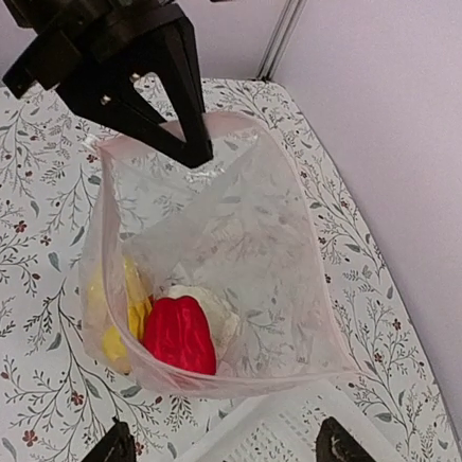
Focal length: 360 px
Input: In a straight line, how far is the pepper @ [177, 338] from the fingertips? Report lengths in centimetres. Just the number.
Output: 22
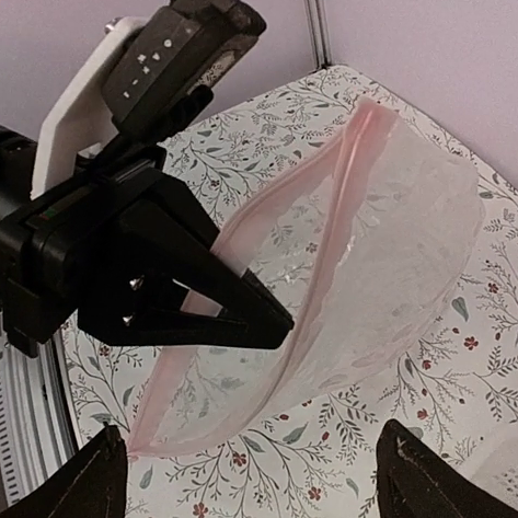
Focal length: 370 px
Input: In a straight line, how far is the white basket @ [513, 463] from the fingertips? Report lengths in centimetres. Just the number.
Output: 37
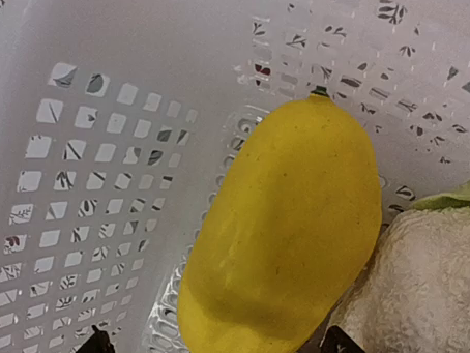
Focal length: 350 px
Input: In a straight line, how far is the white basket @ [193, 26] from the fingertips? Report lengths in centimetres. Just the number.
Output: 9
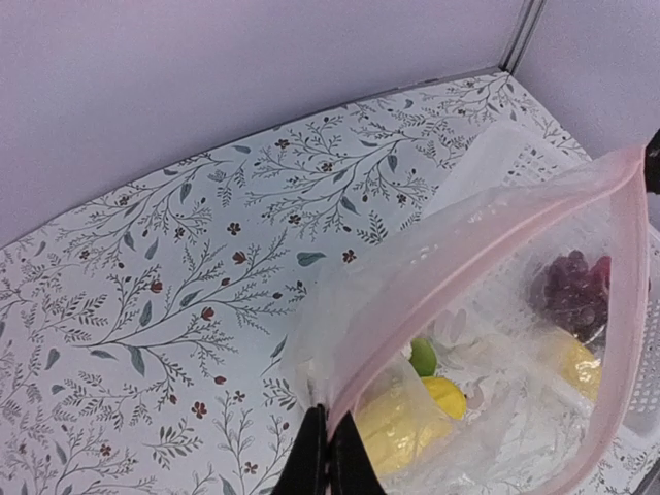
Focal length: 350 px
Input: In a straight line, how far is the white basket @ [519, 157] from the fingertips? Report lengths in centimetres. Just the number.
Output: 41
